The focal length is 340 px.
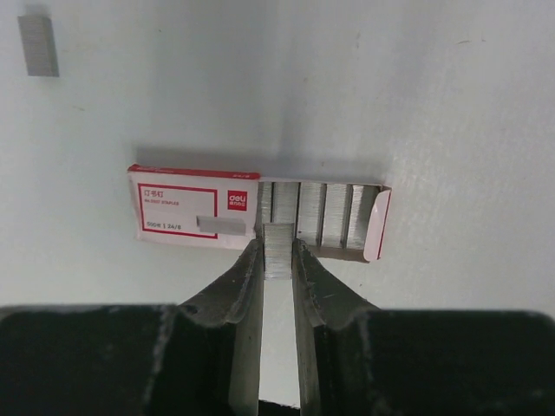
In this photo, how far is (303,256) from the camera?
4.71 inches

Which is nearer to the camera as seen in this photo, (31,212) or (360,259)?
(360,259)

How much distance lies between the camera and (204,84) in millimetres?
161

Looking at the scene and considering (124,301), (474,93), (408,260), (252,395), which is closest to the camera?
(252,395)

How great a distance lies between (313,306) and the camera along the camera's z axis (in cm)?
7.8

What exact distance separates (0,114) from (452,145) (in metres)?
0.231

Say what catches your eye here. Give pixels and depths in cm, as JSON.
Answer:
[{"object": "red-and-white staple box", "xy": [195, 209], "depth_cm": 17.1}]

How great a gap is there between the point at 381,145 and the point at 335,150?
0.86 inches

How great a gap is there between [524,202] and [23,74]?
25.7 cm

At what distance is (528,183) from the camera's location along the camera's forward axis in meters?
0.161

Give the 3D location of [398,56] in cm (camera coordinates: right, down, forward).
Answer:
(5.2, -6.8, 14.8)

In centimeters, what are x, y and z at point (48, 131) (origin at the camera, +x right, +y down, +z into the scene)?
(-12.4, -4.2, 17.8)

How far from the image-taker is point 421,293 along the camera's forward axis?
187mm

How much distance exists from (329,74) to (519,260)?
0.136 meters

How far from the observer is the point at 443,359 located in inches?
1.22

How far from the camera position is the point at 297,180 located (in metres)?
0.168

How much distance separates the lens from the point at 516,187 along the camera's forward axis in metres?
0.162

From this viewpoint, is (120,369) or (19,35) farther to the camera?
(19,35)
